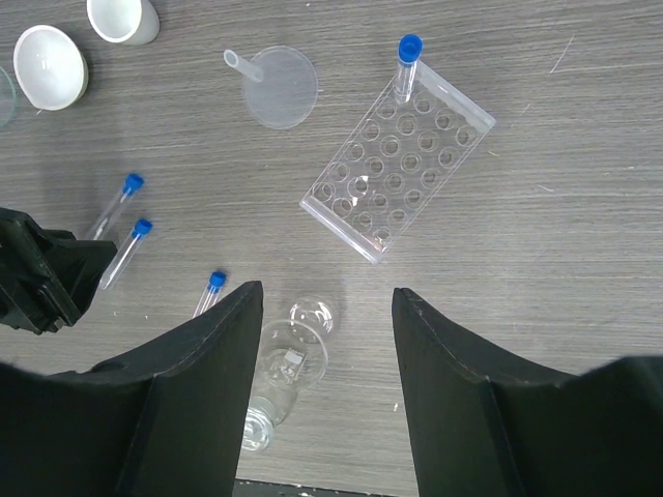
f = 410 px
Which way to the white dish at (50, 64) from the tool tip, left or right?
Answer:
left
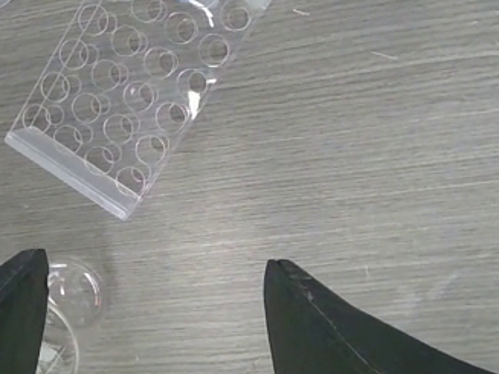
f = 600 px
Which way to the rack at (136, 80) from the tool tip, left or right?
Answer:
left
